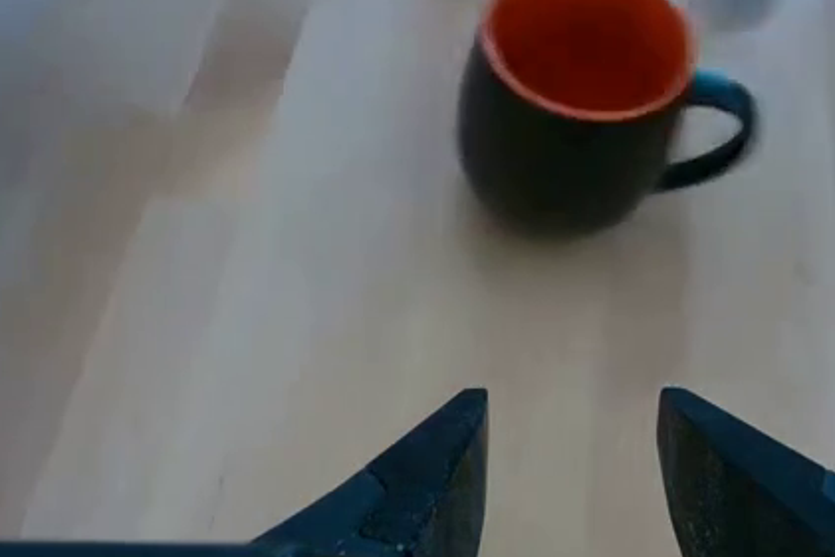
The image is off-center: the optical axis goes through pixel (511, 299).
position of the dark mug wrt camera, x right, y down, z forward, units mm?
34, -104, 307
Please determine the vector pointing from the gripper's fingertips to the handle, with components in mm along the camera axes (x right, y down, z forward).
81, -110, 172
